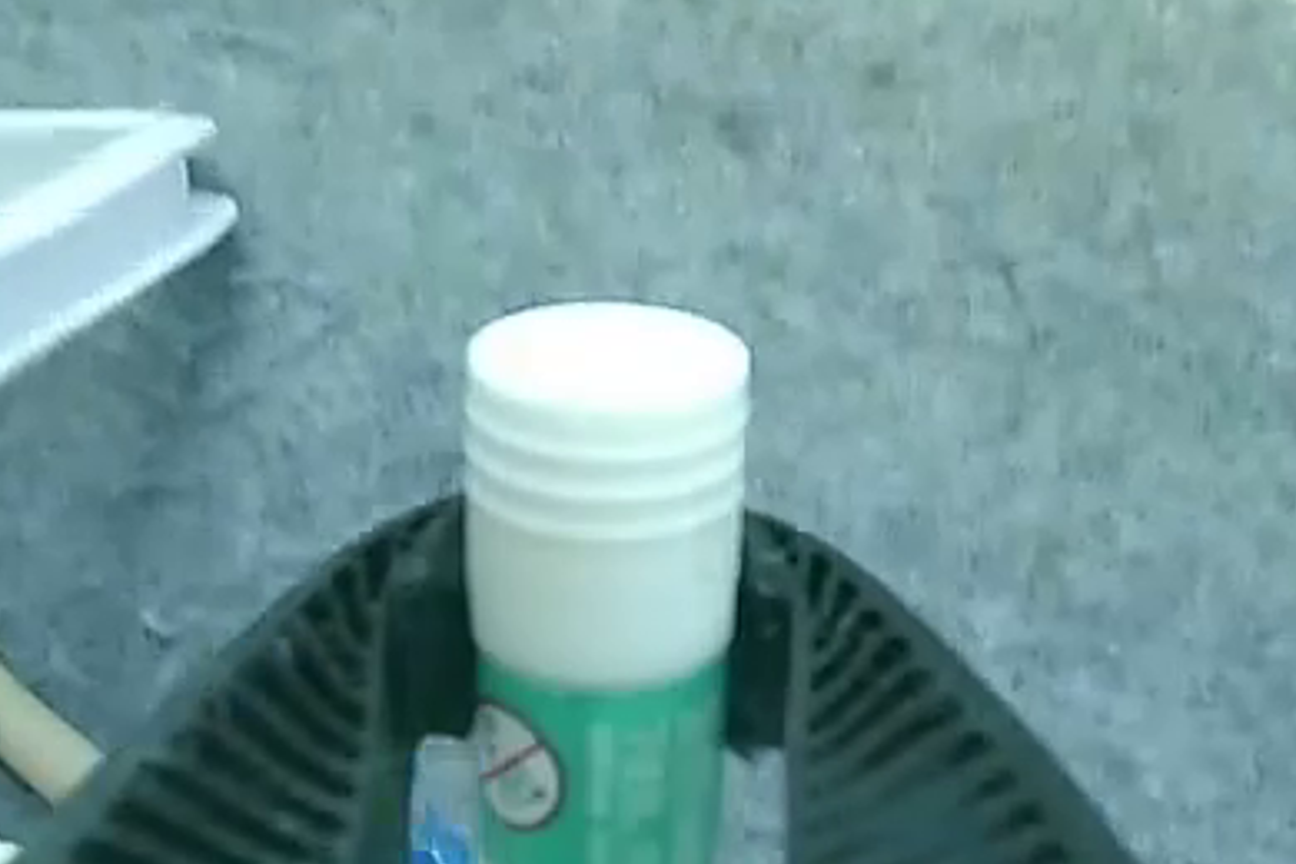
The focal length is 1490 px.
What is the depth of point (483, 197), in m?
0.278
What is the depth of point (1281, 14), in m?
0.273
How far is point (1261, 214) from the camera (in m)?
0.264
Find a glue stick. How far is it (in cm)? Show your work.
Location: (606, 407)
Opposite edges: (480, 682), (722, 682)
Size in the image = 722 − 480 = 242 px
Actual size ≈ 1.9 cm
Distance from the camera = focal length × actual size / size in the image = 1490 × 1.9 / 242 = 11.7 cm
